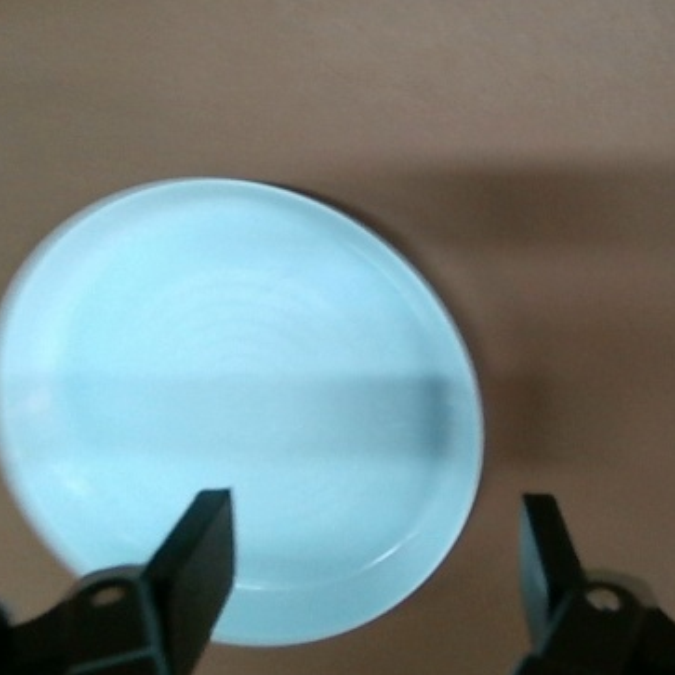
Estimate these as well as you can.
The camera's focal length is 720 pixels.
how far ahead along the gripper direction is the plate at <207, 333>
11.5 cm

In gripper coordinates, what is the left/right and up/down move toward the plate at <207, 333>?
7.3 cm to the left and 2.1 cm up

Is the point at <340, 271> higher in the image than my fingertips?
yes

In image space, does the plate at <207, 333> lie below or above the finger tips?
above

